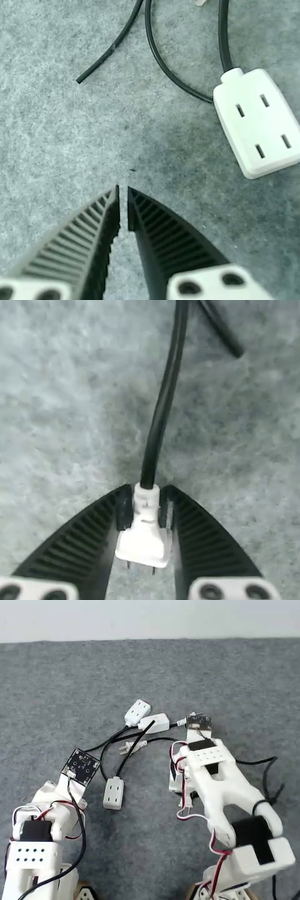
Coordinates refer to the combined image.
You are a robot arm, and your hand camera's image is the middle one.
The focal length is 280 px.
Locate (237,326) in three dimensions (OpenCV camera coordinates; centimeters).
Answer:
(2.9, -4.1, 9.4)

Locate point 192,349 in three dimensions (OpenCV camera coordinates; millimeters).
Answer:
(15, -35, 97)

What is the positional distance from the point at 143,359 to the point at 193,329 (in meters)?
0.02

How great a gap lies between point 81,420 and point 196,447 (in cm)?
4.7

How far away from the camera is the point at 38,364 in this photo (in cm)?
10.1

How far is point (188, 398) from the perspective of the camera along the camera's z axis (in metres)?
0.10

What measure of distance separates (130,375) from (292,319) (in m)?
0.06

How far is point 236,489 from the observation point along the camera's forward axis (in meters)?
0.12

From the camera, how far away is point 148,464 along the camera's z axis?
110 mm

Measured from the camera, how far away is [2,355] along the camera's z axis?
101 millimetres

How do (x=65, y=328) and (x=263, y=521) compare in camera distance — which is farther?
(x=263, y=521)

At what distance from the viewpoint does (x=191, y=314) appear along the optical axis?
3.66 inches

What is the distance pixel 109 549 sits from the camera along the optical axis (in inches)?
3.91

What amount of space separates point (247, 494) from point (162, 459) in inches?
1.58

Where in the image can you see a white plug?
(143, 540)

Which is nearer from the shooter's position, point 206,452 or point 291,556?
point 206,452

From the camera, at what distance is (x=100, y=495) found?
124 mm
